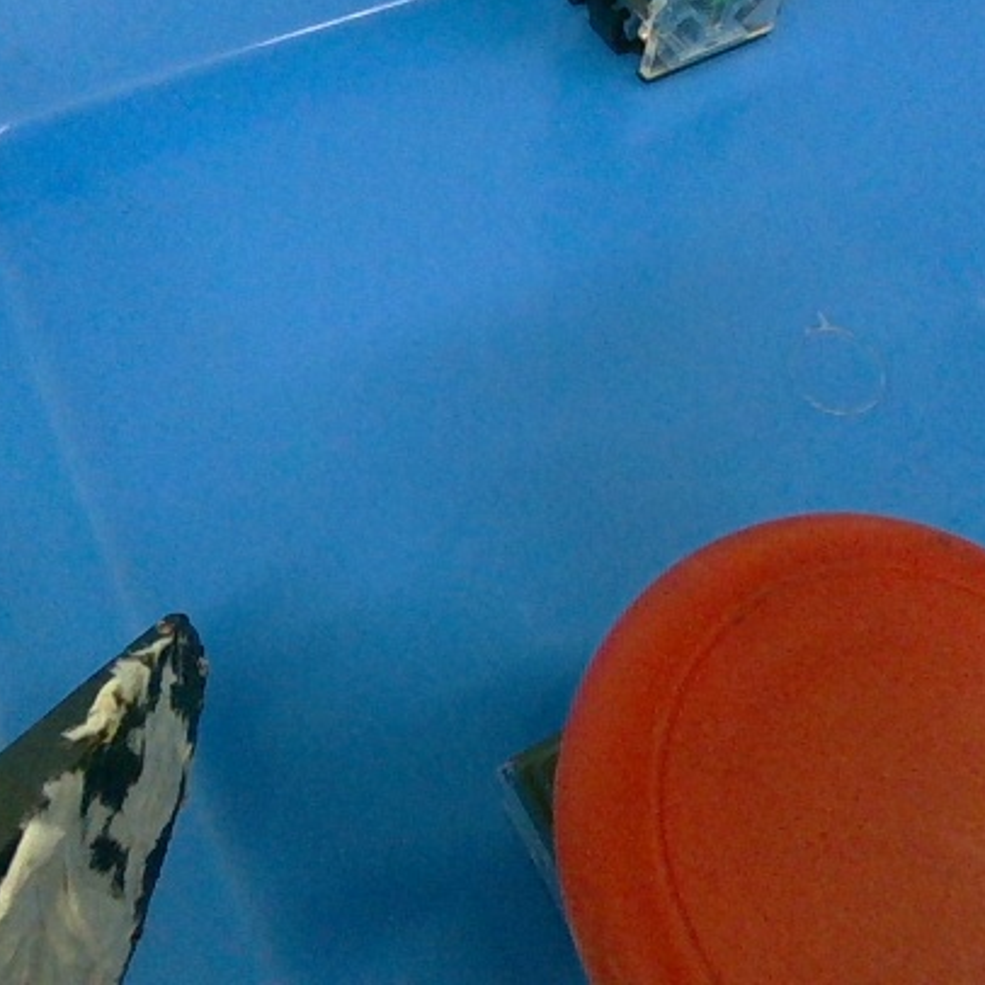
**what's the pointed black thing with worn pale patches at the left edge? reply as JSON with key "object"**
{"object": "gripper finger"}

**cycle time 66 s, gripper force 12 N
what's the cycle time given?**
66 s

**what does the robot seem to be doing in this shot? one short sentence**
It seems to be picking or handling small objects on a blue surface.

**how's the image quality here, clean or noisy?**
A bit grainy and soft

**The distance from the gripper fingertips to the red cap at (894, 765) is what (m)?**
Around 0.041 m, I'd say.

